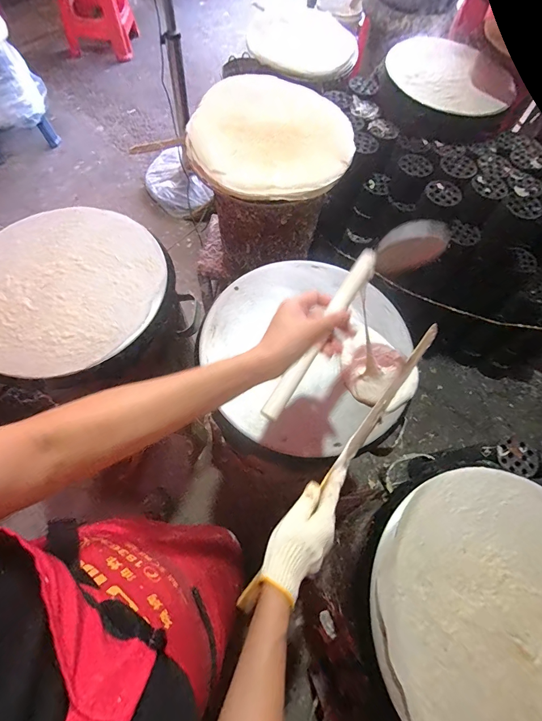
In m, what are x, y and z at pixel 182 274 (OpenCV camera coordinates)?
(-0.414, -0.400, 1.610)

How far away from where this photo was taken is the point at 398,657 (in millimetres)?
438

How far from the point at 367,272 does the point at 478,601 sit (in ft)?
1.506

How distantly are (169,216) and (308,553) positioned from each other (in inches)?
67.98

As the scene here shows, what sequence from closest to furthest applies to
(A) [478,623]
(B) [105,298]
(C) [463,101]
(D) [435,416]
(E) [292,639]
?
(A) [478,623] → (B) [105,298] → (C) [463,101] → (E) [292,639] → (D) [435,416]

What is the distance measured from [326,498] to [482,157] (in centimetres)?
110.7

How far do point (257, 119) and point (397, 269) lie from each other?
1.936 ft

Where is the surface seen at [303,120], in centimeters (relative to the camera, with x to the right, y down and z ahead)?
(7.7, -57.4, 81.8)

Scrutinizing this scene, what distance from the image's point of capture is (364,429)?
0.550 meters

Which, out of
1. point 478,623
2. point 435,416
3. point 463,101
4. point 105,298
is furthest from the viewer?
point 435,416

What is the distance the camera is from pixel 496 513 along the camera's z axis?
1.719 feet

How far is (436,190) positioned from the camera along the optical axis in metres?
0.977

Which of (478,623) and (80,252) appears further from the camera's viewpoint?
(80,252)

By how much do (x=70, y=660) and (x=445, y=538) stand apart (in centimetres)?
47.7

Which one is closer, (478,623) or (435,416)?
(478,623)

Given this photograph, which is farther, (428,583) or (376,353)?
(376,353)

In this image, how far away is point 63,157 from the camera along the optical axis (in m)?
1.904

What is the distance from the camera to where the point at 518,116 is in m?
1.081

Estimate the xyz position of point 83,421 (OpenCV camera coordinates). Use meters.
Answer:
(-0.170, 0.055, 0.315)

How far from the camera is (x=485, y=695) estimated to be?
43.8 cm

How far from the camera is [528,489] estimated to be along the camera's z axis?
1.778ft

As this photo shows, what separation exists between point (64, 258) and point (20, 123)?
66.75 inches

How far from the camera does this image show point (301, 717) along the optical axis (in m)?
0.979
